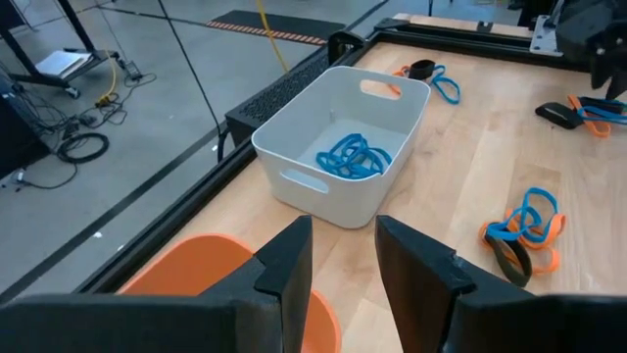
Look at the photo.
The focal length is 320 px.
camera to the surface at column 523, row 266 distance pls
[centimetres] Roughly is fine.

Estimated at 28 centimetres.

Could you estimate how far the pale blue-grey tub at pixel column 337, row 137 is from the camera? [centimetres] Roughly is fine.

It's roughly 44 centimetres from the lens.

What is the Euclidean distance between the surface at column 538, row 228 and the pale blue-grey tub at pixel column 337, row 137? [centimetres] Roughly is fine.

~25 centimetres

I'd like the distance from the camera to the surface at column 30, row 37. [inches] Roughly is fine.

Approximately 125 inches.

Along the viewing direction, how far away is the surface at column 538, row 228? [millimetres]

Roughly 311 millimetres.

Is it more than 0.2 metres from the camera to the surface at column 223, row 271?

yes

